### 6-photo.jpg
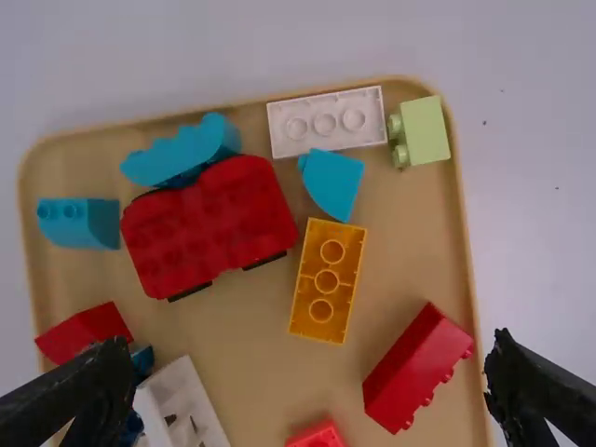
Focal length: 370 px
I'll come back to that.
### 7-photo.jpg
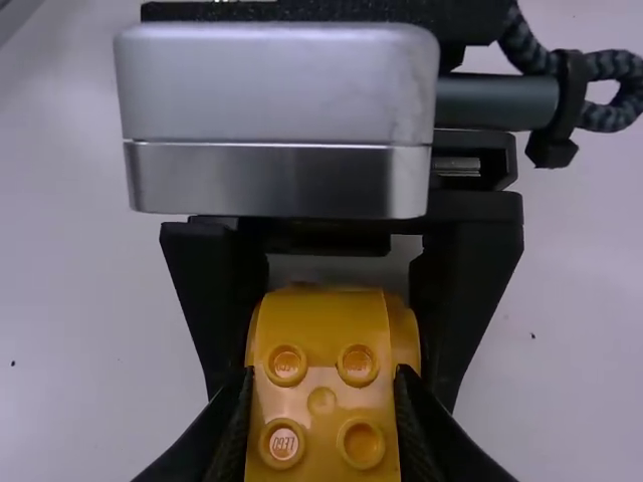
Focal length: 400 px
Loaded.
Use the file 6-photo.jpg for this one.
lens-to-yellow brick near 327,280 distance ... 20 cm
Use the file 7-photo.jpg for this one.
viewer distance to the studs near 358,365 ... 9 cm
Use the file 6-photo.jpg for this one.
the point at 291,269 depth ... 22 cm
